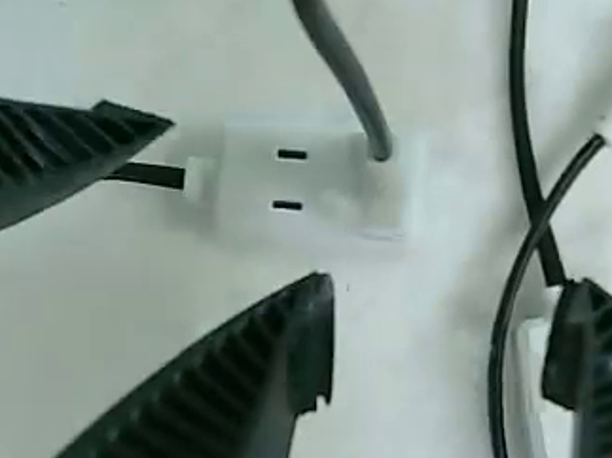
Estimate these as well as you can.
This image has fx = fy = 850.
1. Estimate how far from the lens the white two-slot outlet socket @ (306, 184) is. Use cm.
21.2
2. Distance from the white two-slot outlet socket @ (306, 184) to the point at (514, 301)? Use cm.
5.8
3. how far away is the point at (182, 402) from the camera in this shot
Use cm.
10.5
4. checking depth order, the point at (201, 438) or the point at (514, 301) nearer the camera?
point at (201, 438)
